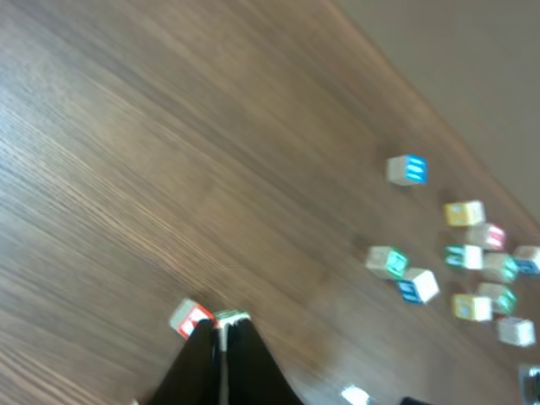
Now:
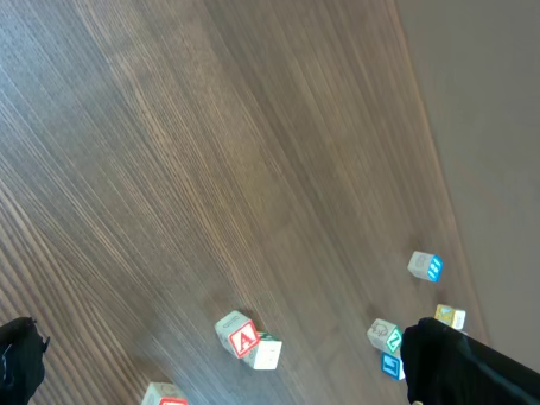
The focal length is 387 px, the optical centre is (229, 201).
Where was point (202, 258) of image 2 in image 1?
[126, 261]
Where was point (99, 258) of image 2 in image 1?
[7, 303]
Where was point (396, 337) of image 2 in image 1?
[398, 259]
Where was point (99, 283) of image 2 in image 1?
[18, 327]
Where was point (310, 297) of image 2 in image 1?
[276, 254]
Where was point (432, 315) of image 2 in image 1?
[441, 218]
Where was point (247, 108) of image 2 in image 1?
[111, 90]
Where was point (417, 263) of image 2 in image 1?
[395, 171]
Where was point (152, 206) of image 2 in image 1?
[44, 230]
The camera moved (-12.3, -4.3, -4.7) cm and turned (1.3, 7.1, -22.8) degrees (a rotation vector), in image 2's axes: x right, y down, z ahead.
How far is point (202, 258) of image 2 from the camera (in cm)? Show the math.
In image 1: (126, 261)
Lens distortion: small
Corrected for the turn = (126, 261) rotated by (-1.3, -7.1, 22.8) degrees = (55, 216)
Shift in x = 55 - 202 = -147 px
Pixels from centre = 55 - 229 = -174 px
Depth = (focal length * move right - pixels from centre * move ahead) / shift = (387 * (-12.3) - (-174) * (-4.7)) / (-147) = (-4760.1 - 817.8) / (-147) = -5577.9 / (-147) = 37.9 cm
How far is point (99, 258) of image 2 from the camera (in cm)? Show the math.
In image 1: (7, 303)
Lens distortion: small
Corrected for the turn = (7, 303) rotated by (-1.3, -7.1, 22.8) degrees = (-89, 209)
Shift in x = -89 - 99 = -188 px
Pixels from centre = -89 - 229 = -318 px
Depth = (focal length * move right - pixels from centre * move ahead) / shift = (387 * (-12.3) - (-318) * (-4.7)) / (-188) = (-4760.1 - 1494.6) / (-188) = -6254.7 / (-188) = 33.3 cm
